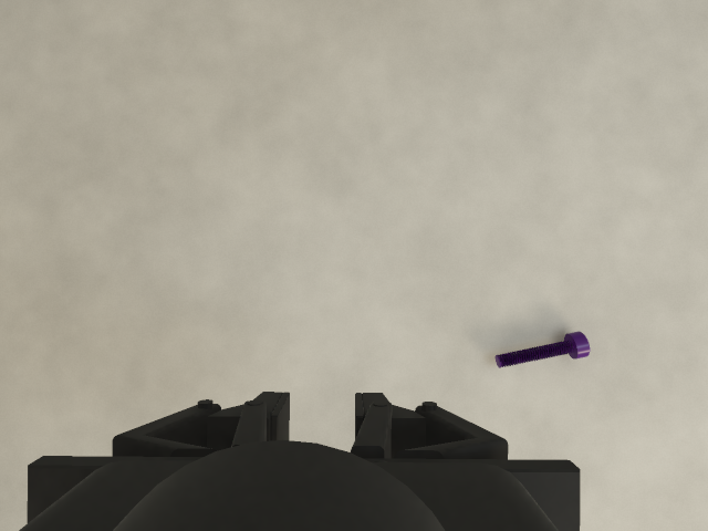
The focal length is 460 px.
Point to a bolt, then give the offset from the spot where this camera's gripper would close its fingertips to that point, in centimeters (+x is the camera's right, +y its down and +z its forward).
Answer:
(568,346), offset (13.6, -0.8, 10.3)

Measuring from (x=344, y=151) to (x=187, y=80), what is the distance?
108mm

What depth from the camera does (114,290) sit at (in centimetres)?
27.9

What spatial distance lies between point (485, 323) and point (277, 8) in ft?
0.771

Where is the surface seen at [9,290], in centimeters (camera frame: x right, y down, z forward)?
(-21.0, 1.5, 27.9)

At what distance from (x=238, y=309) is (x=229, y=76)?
145mm

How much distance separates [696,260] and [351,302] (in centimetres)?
21.3

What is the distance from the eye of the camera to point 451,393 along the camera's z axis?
276 mm

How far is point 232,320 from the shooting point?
0.914ft

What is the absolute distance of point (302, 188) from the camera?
0.926ft

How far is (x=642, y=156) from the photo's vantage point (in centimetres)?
28.3

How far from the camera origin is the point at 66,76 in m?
0.286

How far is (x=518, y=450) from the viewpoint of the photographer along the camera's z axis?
10.81 inches

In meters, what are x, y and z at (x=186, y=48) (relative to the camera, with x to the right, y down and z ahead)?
(-0.105, -0.136, 0.286)

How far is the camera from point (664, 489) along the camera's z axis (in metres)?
0.273
